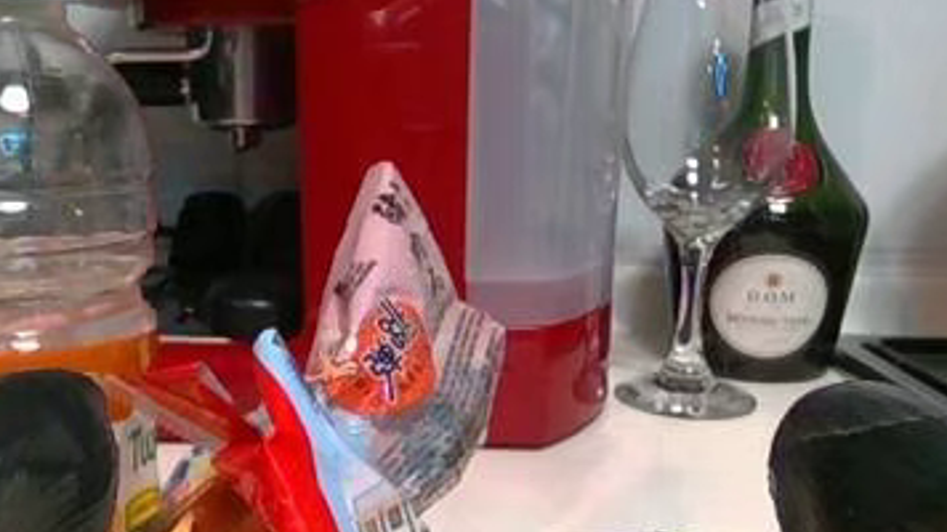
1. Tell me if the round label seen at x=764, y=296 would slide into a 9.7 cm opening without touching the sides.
Yes
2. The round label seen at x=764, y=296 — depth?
Around 55.8 cm
